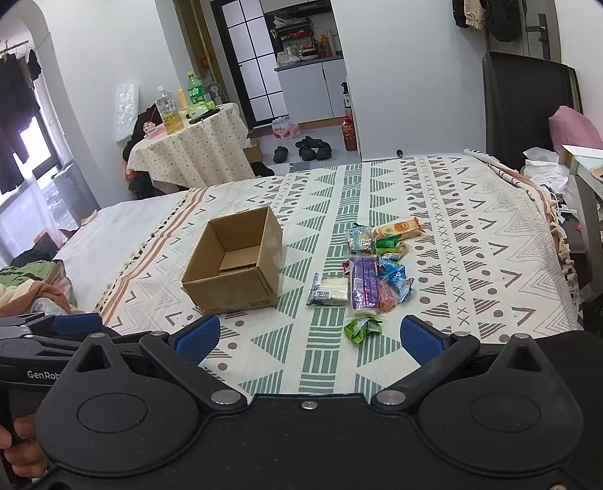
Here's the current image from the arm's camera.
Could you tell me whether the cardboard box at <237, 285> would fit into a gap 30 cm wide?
Yes.
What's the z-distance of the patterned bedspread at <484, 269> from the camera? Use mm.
Around 435 mm.
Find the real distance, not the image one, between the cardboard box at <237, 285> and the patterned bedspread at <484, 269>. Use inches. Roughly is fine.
Around 17 in.
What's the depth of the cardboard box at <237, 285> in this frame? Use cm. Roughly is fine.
Around 46 cm.
